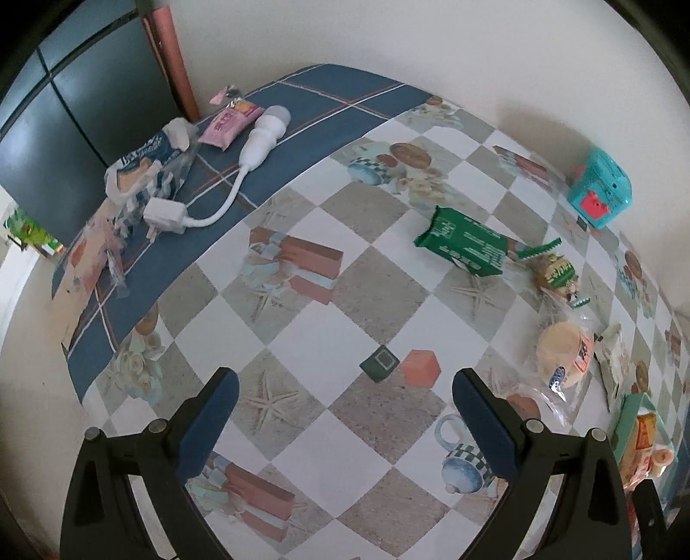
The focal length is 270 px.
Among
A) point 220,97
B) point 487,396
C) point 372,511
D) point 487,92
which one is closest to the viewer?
point 487,396

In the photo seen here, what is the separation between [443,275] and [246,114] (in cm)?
33.6

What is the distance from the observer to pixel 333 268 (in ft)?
0.73

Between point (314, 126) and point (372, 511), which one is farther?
point (314, 126)

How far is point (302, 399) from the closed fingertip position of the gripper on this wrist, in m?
0.07

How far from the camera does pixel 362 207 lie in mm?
247

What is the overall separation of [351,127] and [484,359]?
1.041ft

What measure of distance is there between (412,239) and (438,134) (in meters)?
0.19

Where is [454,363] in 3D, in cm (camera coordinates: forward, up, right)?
(19.0, -5.3, 8.7)

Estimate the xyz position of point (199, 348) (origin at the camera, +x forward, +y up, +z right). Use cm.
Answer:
(19.8, -4.5, -12.2)

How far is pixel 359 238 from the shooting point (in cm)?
23.3

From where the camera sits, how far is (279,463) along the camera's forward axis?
0.541 feet

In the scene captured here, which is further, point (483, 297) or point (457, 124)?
point (457, 124)

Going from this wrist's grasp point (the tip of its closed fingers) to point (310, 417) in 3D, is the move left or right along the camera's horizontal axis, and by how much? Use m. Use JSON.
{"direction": "left", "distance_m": 0.024}

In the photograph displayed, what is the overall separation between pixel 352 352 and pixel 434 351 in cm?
6.4

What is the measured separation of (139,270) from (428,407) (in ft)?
1.03

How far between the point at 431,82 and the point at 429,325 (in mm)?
429

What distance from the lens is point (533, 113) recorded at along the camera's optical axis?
251 millimetres

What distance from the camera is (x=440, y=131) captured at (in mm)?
301

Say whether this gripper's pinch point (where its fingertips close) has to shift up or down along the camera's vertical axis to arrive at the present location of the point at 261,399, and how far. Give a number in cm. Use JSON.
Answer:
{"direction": "down", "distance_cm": 4.4}

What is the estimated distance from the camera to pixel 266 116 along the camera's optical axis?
0.869 ft

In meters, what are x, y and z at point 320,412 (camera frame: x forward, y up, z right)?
(0.180, -0.086, -0.017)

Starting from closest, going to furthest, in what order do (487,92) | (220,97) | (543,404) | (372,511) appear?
(372,511), (543,404), (220,97), (487,92)

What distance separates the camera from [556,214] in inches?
9.77

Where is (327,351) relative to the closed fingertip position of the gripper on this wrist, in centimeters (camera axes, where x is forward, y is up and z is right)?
(6.7, -0.7, -1.2)

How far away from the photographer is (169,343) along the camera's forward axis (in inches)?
7.85

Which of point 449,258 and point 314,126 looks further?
point 314,126
